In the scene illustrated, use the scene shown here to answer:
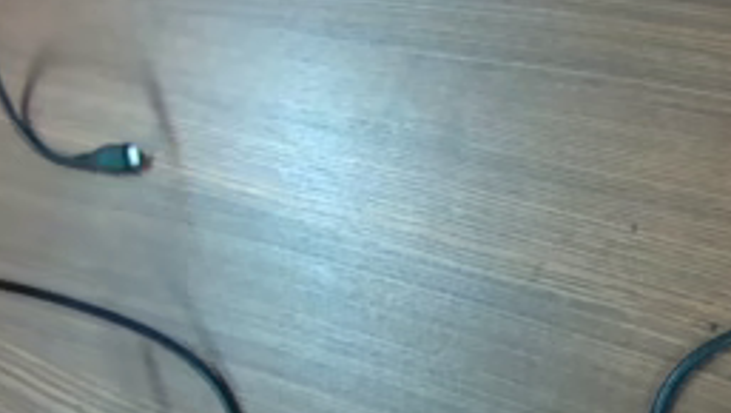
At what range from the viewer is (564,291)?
0.427 metres

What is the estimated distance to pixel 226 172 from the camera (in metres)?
0.525

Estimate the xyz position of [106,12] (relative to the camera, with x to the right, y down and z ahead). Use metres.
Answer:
(-0.157, -0.118, 0.592)

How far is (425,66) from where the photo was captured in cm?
48.8

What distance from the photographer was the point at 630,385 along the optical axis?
404mm

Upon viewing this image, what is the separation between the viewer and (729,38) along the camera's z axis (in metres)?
0.424

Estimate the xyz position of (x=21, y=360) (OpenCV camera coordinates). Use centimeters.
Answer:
(-19.9, 9.0, 55.3)

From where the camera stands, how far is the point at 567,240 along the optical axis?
433 mm

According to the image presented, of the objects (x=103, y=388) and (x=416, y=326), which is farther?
(x=103, y=388)

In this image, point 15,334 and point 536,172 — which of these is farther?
point 15,334

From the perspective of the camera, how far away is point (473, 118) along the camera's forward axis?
0.470 metres

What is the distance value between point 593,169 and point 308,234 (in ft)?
0.503

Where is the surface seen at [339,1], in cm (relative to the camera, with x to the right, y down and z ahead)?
(-1.2, -11.2, 52.1)

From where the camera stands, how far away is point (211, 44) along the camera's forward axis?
0.551 metres

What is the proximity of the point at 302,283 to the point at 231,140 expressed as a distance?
0.096 metres

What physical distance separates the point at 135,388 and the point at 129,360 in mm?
17

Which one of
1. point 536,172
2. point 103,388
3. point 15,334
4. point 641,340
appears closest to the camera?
point 641,340

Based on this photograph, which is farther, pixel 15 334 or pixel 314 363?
pixel 15 334

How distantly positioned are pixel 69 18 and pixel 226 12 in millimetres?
115

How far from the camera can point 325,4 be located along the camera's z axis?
1.725 feet

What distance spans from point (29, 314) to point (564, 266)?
320 millimetres

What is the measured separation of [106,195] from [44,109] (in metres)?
0.080

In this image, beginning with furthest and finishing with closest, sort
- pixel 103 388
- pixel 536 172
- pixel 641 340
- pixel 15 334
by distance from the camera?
pixel 15 334
pixel 103 388
pixel 536 172
pixel 641 340
